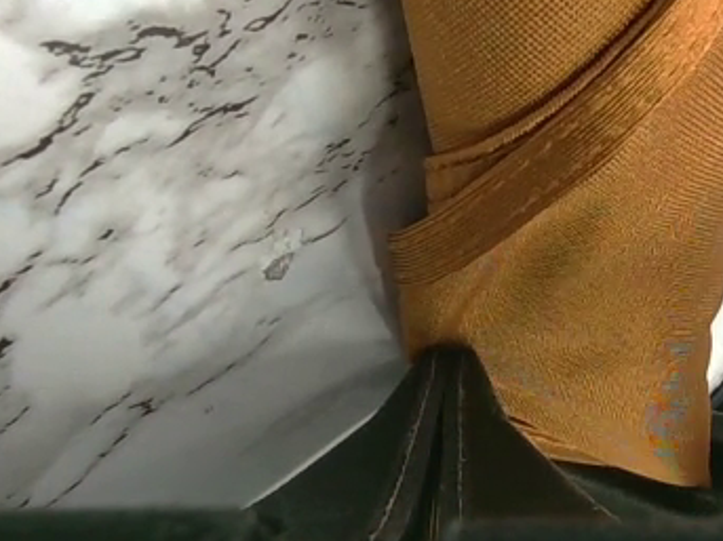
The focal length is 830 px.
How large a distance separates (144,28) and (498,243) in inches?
2.20

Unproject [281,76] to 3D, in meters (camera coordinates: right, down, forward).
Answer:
(-0.009, -0.022, 0.096)

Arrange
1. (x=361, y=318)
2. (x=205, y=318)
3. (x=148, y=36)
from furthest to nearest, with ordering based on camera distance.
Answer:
(x=361, y=318) > (x=205, y=318) > (x=148, y=36)

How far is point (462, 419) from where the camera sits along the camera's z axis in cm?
10.6

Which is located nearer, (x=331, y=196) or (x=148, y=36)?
(x=148, y=36)

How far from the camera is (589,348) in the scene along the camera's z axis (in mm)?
138

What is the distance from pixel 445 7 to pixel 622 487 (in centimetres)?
11.5

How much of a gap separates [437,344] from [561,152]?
4.4 cm

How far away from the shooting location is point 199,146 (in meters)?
0.094

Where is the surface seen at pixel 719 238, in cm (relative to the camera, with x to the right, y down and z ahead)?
(6.2, -0.5, 13.5)

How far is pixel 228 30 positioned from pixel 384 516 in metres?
0.052

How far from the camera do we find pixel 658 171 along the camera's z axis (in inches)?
4.58

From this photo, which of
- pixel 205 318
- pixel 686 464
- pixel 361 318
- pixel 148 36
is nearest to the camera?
pixel 148 36

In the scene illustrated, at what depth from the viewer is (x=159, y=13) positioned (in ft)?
0.270

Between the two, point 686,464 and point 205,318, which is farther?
point 686,464

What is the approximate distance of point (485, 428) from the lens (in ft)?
0.338

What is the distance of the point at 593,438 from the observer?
0.151m

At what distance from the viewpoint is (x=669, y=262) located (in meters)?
0.131

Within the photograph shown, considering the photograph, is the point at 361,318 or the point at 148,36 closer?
the point at 148,36

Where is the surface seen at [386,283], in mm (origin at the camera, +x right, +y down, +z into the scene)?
(4, 2, 131)

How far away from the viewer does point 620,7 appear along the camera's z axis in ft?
0.308
